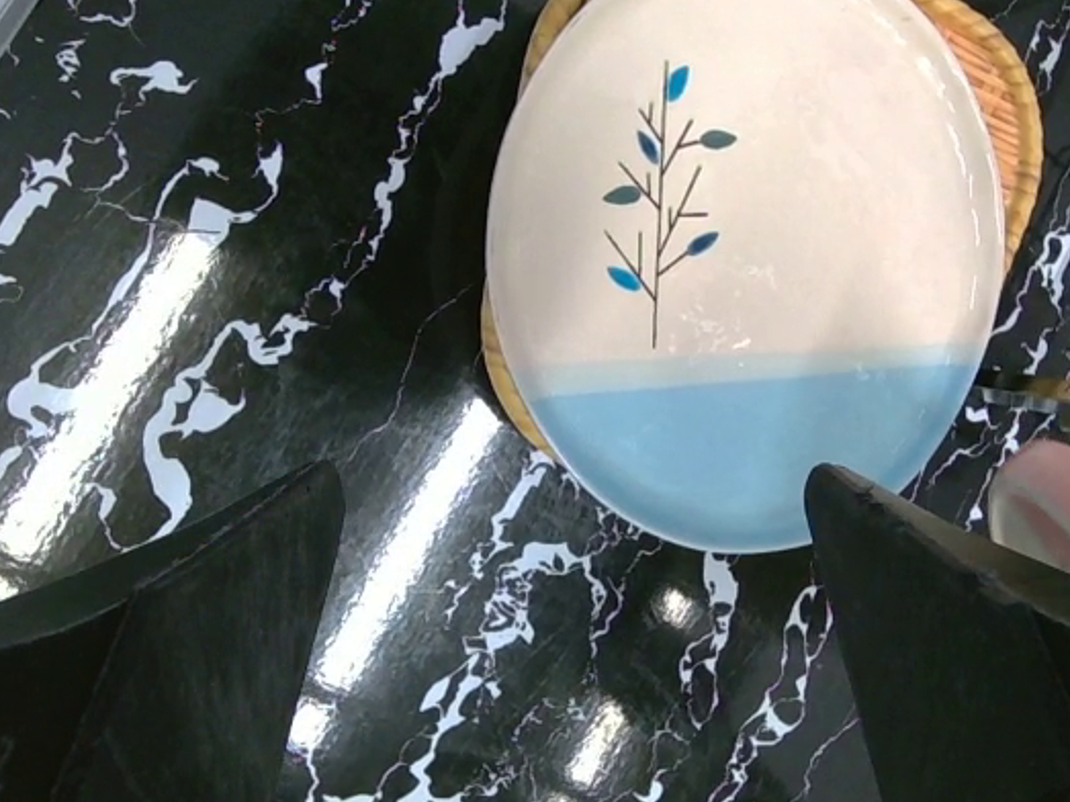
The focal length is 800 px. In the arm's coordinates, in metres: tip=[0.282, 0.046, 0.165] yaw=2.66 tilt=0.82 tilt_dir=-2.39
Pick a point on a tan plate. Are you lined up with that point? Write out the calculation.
Tan plate: pixel (1001, 86)
Going straight down, the gripper lands at: (442, 388)
Offset right in the picture ≈ 0.211 m
Offset up in the picture ≈ 0.118 m
Picture right, in the arm's axes = (cos(yaw), sin(yaw)) = (cos(2.66), sin(2.66)) = (-0.886, 0.463)
Picture up, in the arm's axes = (-sin(yaw), cos(yaw)) = (-0.463, -0.886)
Move = offset right * picture right + offset up * picture up = 0.211 * (-0.886, 0.463) + 0.118 * (-0.463, -0.886) = (-0.242, -0.007) m
Goal = tip + move = (0.282, 0.046) + (-0.242, -0.007) = (0.040, 0.039) m
Length of the move = sqrt((-0.242)^2 + (-0.007)^2) = 0.242 m
Lined up (within 0.02 m)? 0.242 >= 0.02, so no
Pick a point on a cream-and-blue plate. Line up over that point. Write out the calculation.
Cream-and-blue plate: pixel (751, 230)
Going straight down, the gripper lands at: (442, 388)
Offset right in the picture ≈ 0.096 m
Offset up in the picture ≈ 0.057 m
Picture right, in the arm's axes = (cos(yaw), sin(yaw)) = (cos(2.66), sin(2.66)) = (-0.886, 0.463)
Picture up, in the arm's axes = (-sin(yaw), cos(yaw)) = (-0.463, -0.886)
Move = offset right * picture right + offset up * picture up = 0.096 * (-0.886, 0.463) + 0.057 * (-0.463, -0.886) = (-0.111, -0.006) m
Goal = tip + move = (0.282, 0.046) + (-0.111, -0.006) = (0.171, 0.040) m
Length of the move = sqrt((-0.111)^2 + (-0.006)^2) = 0.111 m
Already lined up (within 0.02 m)? 0.111 >= 0.02, so no
